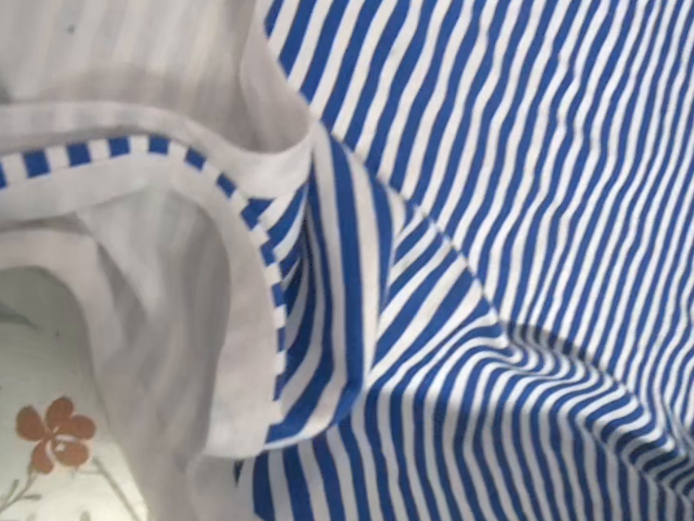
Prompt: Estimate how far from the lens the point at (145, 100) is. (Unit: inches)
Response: 5.4

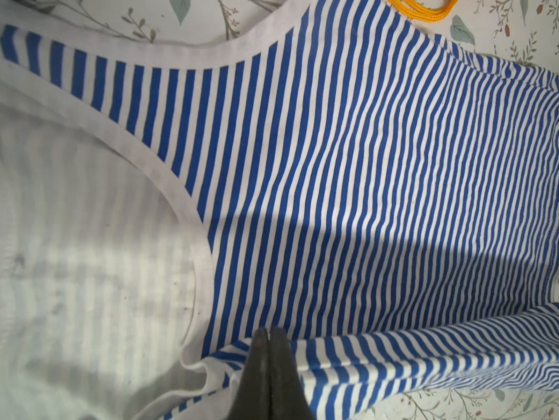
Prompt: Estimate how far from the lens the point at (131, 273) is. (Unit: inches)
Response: 5.5

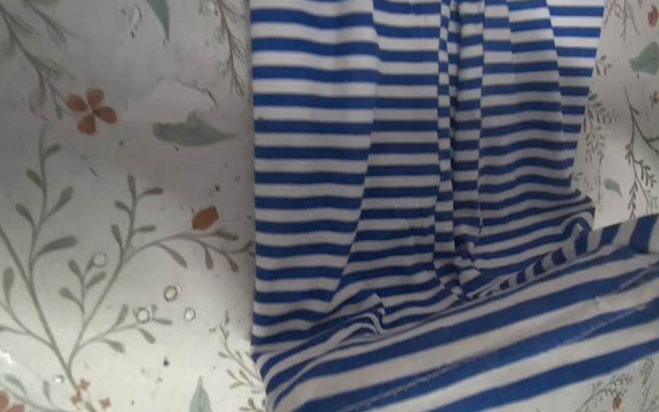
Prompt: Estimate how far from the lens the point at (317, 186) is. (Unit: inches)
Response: 7.1

